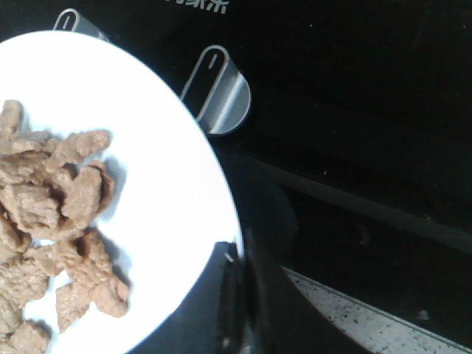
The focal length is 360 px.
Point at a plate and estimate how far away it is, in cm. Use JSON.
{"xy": [76, 82], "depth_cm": 14.3}
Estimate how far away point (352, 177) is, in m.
0.198
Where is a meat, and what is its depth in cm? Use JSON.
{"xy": [76, 147], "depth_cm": 14.9}
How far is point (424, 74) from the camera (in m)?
0.197
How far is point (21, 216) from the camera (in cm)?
14.2
